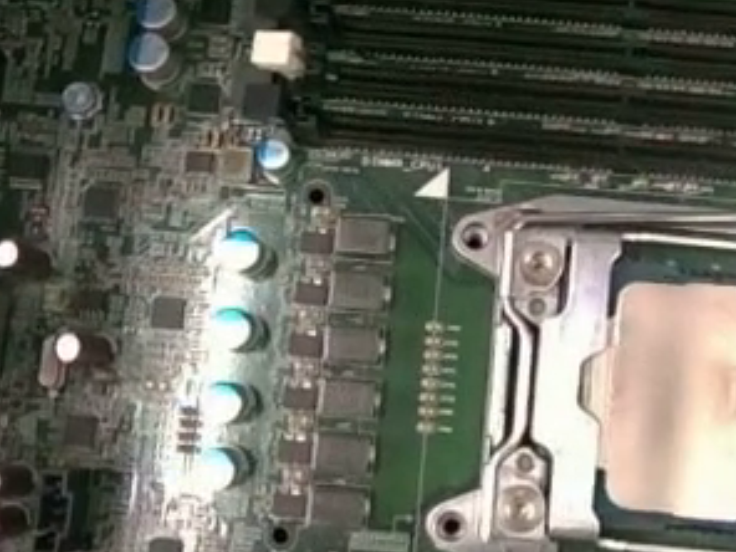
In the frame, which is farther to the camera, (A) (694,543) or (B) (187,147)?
(B) (187,147)

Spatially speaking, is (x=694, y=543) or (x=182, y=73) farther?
(x=182, y=73)

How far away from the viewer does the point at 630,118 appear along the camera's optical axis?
193 millimetres

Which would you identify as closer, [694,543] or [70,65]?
[694,543]

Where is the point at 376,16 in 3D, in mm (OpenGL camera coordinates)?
(2, 52, -199)

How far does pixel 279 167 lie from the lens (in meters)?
0.192

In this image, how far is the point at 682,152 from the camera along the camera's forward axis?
19.0cm

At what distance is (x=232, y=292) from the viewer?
0.196 meters

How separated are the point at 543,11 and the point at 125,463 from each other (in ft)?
0.396

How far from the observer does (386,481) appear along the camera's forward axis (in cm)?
18.9

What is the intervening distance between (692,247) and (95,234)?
0.385 ft

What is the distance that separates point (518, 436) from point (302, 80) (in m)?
0.079

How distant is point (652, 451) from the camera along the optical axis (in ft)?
0.587

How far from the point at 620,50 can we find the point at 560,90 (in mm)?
15

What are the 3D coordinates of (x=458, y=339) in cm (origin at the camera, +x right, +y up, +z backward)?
(1.8, -1.2, -19.1)

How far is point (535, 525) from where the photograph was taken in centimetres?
18.2

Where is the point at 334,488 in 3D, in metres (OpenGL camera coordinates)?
(-0.006, -0.039, -0.185)

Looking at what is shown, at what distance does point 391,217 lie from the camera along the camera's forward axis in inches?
7.72

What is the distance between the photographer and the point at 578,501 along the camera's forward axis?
17.9cm

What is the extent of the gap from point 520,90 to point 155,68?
7.1 cm
